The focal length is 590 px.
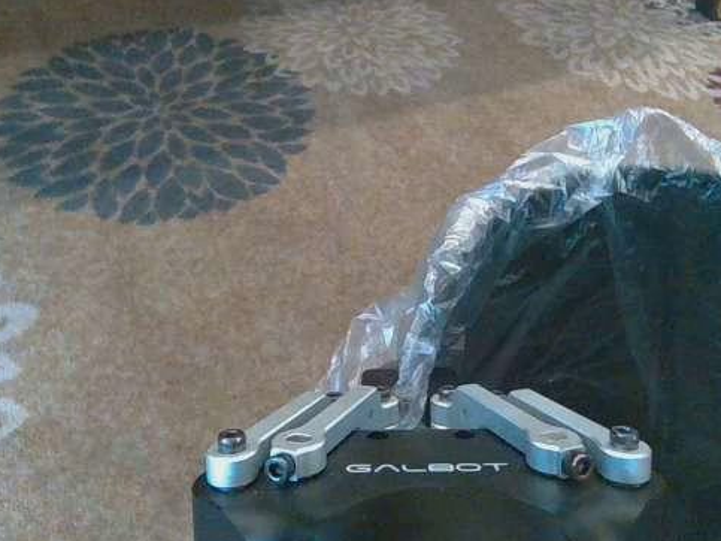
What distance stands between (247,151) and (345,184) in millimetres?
126

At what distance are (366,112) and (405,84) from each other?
0.093 m

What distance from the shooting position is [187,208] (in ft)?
2.088

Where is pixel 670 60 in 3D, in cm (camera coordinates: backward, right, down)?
(-95.5, 52.3, -35.3)

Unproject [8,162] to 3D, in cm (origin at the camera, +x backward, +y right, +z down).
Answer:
(-64.7, -38.6, -11.9)

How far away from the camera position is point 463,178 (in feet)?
2.348

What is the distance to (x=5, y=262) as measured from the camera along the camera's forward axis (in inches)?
22.43

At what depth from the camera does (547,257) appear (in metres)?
0.219

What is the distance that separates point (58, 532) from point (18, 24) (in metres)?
0.691

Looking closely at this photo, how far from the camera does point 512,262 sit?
21.5 centimetres

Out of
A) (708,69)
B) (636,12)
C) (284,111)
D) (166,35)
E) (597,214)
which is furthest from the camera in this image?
(636,12)

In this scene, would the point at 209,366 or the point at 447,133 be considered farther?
the point at 447,133

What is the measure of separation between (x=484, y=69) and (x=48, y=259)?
64.2 cm

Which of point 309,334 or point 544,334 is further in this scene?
point 309,334

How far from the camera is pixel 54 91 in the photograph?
2.382ft

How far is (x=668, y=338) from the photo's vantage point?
0.784 ft

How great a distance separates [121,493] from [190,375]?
0.106m

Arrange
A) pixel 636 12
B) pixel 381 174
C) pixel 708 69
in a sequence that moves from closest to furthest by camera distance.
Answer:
pixel 381 174 < pixel 708 69 < pixel 636 12

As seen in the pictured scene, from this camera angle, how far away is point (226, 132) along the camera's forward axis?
2.354 ft

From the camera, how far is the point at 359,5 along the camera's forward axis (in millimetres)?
943

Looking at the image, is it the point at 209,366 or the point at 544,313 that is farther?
the point at 209,366

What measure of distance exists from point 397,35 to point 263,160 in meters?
0.359

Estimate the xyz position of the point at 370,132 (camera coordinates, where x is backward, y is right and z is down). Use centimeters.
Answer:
(-75.0, 1.4, -17.8)
